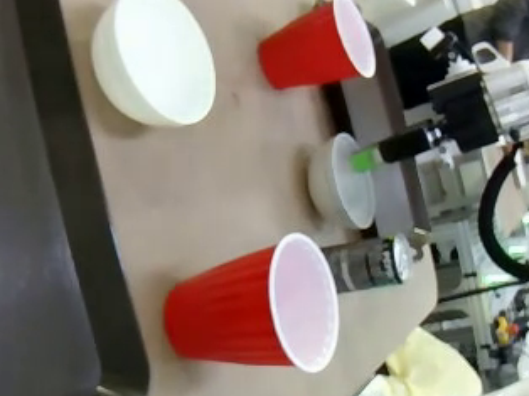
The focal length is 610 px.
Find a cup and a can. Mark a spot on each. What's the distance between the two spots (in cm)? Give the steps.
Cup: at (260, 309), depth ≈ 39.2 cm
Can: at (376, 262), depth ≈ 58.7 cm
Offset in the image plane ≈ 12.9 cm
Depth offset = 58.7 − 39.2 = 19.5 cm
Distance = √(offset in the image plane² + depth offset²) = √(12.9² + 19.5²) = 23.4 cm
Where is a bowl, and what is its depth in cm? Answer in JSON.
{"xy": [152, 56], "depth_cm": 41.6}
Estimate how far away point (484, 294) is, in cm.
245.6
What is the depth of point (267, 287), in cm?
39.2
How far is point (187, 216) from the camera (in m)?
0.501
